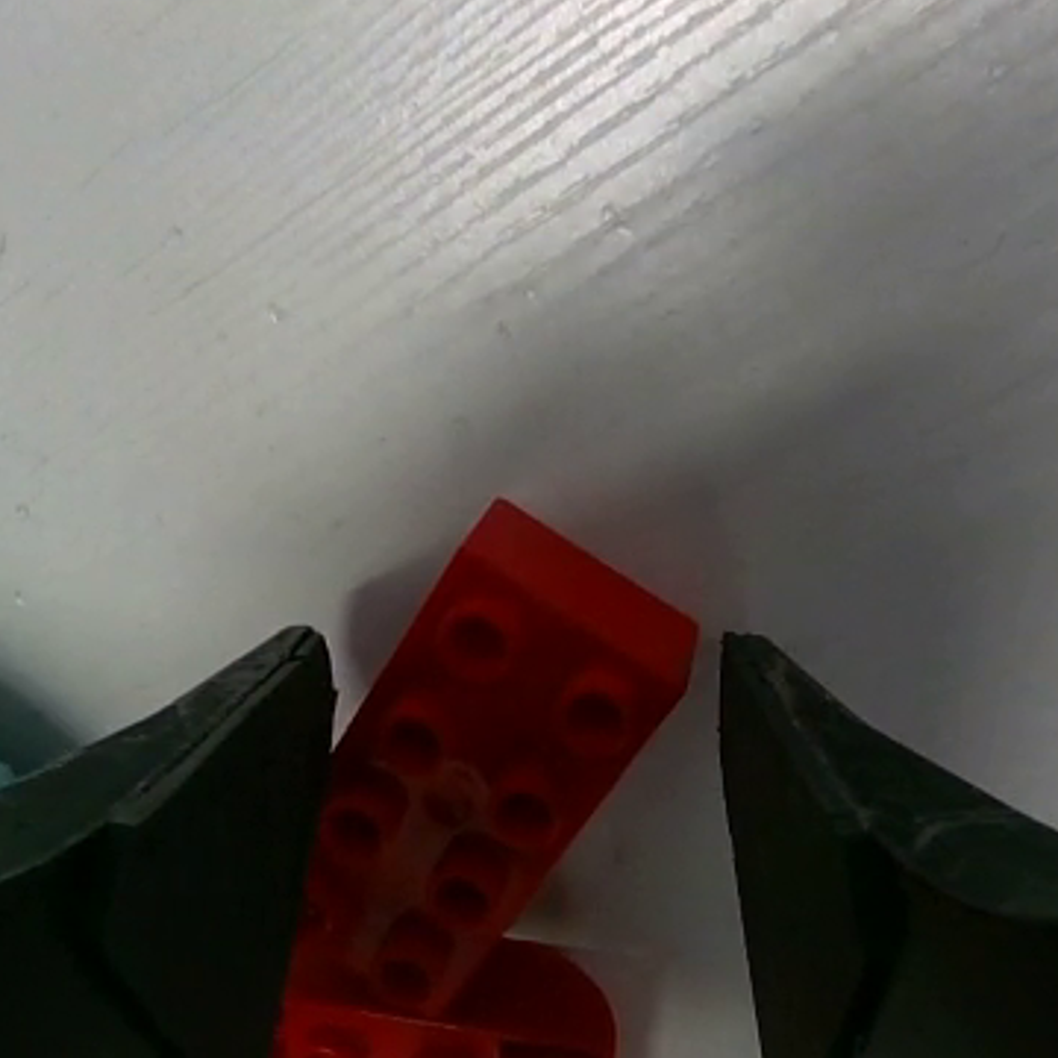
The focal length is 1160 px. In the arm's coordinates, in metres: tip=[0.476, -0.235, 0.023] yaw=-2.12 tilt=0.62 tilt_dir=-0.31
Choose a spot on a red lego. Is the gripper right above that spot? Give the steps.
Red lego: pixel (536, 671)
Where the gripper would land: (521, 658)
Error right in the image: about 0.005 m
Error up in the image: about 0.005 m
Image right, in the arm's axes = (cos(yaw), sin(yaw)) = (cos(-2.12), sin(-2.12)) = (-0.522, -0.853)
Image up, in the arm's axes = (-sin(yaw), cos(yaw)) = (0.853, -0.522)
Move = error right * image right + error up * image up = 0.005 * (-0.522, -0.853) + 0.005 * (0.853, -0.522) = (0.002, -0.007) m
Target = tip + move = (0.476, -0.235) + (0.002, -0.007) = (0.478, -0.242) m
Distance to move = sqrt(0.002^2 + (-0.007)^2) = 0.007 m
Lined up (within 0.02 m)? 0.007 < 0.02, so yes
